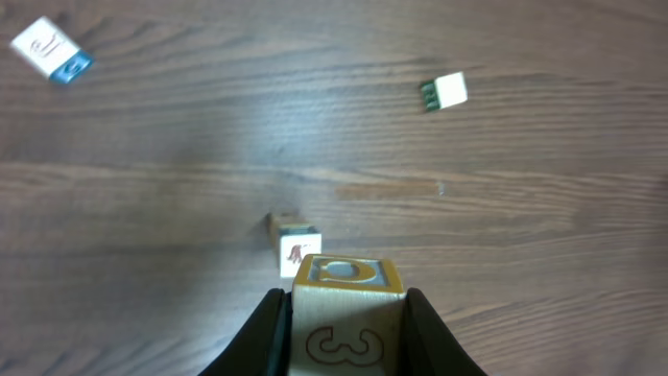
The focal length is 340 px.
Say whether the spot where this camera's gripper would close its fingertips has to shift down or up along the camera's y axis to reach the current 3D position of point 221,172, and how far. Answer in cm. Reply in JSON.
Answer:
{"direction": "up", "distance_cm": 4.8}

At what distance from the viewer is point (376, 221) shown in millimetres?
361

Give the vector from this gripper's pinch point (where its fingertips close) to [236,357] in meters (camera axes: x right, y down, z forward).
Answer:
(-0.016, -0.004, -0.036)

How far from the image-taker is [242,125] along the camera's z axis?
0.313 meters

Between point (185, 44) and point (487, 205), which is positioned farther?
point (487, 205)

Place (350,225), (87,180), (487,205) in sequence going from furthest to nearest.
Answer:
(487,205)
(350,225)
(87,180)

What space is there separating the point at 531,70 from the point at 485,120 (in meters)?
0.088

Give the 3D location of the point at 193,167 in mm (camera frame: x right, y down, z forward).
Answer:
(-128, -19, 304)

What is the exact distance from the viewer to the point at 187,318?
0.315m

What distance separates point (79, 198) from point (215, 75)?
0.155 metres

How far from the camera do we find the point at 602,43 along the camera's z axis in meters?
0.427

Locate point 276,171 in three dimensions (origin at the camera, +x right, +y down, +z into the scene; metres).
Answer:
(-0.057, -0.016, 0.326)

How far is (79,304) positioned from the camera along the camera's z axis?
0.948 ft

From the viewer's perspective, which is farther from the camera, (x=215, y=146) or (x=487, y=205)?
(x=487, y=205)

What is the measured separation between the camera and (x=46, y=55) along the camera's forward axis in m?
0.242

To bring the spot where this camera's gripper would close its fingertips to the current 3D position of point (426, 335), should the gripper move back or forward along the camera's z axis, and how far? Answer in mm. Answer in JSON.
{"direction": "back", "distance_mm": 28}

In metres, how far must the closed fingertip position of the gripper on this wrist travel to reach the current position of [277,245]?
0.175

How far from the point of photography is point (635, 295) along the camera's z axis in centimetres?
48.9

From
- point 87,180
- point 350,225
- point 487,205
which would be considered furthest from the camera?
point 487,205

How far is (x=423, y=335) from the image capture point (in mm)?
68

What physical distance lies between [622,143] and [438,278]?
12.62 inches

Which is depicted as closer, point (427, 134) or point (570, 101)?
point (427, 134)

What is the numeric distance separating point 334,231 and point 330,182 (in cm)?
5.1

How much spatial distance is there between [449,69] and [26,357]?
47.7cm

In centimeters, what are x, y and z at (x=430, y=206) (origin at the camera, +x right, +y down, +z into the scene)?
(10.6, 1.9, 37.8)

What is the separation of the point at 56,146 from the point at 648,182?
2.295 feet

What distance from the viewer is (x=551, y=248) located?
1.427 ft
